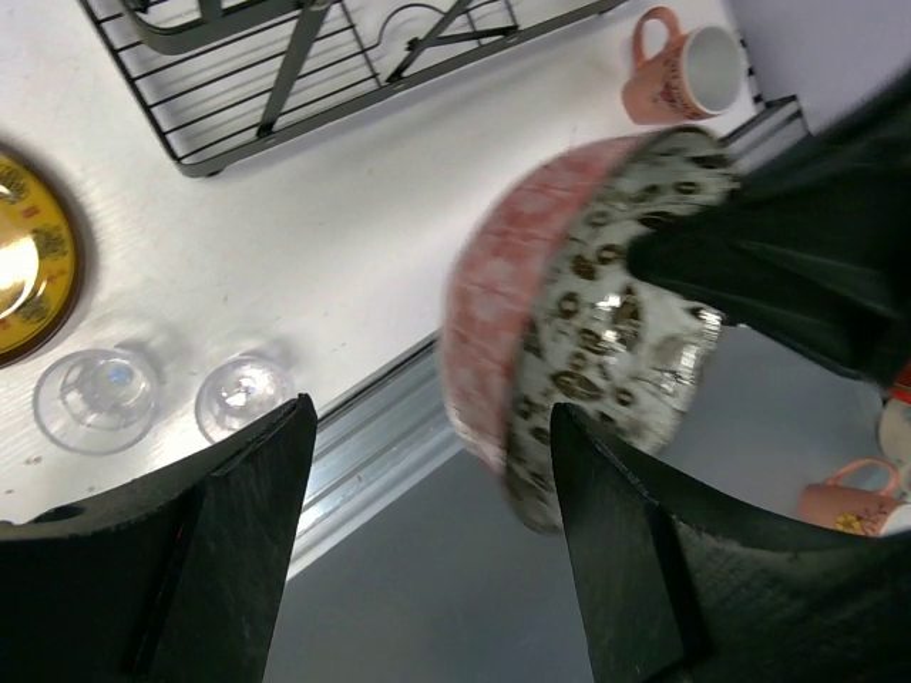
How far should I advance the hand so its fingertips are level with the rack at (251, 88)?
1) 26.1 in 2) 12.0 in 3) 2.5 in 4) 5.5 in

2) 12.0 in

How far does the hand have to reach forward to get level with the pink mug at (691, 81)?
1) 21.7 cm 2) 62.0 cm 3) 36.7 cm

3) 36.7 cm

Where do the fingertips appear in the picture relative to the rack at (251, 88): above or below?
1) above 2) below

2) below

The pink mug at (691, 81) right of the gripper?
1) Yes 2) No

1) Yes

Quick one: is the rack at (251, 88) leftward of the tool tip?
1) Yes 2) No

1) Yes

